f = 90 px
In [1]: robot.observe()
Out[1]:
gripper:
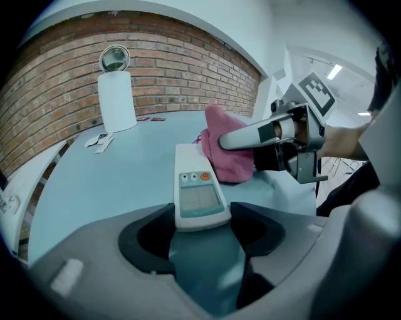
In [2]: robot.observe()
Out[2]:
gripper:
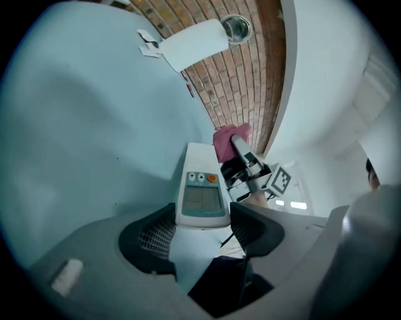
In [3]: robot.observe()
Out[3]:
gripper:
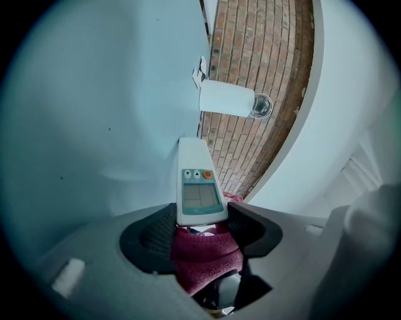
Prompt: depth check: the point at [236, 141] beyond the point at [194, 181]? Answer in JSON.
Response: {"answer": true}

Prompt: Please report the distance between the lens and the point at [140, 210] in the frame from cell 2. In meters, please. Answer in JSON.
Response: {"answer_m": 0.071}

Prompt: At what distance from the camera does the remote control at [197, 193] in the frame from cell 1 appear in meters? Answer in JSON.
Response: {"answer_m": 0.100}

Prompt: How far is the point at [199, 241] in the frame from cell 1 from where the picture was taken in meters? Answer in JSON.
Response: {"answer_m": 0.075}

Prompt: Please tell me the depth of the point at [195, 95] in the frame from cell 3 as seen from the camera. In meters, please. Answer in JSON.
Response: {"answer_m": 0.271}

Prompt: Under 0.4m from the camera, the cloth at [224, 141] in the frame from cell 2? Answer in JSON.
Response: {"answer": true}

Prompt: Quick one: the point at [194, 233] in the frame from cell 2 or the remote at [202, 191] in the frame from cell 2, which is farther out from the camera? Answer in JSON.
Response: {"answer": "point at [194, 233] in the frame from cell 2"}

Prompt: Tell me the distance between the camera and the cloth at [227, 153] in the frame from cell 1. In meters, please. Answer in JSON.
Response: {"answer_m": 0.140}

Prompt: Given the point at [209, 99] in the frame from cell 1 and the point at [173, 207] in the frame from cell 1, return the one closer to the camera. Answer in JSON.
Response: {"answer": "point at [173, 207] in the frame from cell 1"}

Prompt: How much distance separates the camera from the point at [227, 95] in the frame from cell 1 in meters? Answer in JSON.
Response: {"answer_m": 0.913}

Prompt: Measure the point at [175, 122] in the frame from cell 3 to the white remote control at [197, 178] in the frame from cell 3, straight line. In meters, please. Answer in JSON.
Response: {"answer_m": 0.108}

